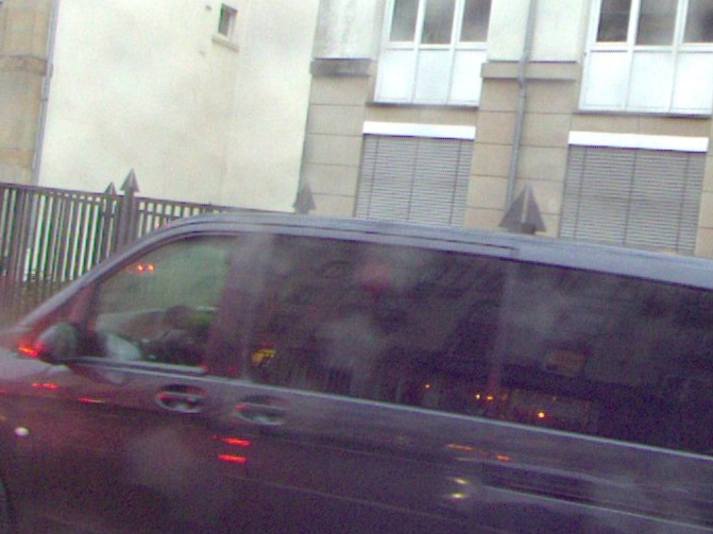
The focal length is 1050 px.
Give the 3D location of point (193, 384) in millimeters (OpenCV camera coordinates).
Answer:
(-613, 443, 4176)

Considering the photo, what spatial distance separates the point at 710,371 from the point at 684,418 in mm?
167

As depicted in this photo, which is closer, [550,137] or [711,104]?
[711,104]

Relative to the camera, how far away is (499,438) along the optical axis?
345cm

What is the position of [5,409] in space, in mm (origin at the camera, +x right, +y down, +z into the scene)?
(-1585, 636, 5094)

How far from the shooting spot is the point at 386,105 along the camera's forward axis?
17297 mm

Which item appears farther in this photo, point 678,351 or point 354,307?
point 354,307

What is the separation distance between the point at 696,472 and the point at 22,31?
22.0 meters

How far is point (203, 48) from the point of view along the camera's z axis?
1041 inches

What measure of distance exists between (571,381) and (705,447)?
0.50 m

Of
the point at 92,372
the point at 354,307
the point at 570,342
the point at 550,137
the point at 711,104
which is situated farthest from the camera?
the point at 550,137

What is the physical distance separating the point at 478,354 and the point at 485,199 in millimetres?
12577

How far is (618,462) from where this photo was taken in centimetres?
323

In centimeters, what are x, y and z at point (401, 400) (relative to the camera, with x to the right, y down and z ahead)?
(17, 46, 378)

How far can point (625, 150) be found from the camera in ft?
48.8

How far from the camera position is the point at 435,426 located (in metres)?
3.65

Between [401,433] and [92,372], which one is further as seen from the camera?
[92,372]

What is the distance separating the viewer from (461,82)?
16808mm

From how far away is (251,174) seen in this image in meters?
27.0

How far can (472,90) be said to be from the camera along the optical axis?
16.7 m

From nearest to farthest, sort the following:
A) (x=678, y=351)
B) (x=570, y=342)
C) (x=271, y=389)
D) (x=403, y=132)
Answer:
(x=678, y=351) → (x=570, y=342) → (x=271, y=389) → (x=403, y=132)

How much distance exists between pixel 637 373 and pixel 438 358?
747 mm

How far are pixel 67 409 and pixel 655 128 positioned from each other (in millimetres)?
11522
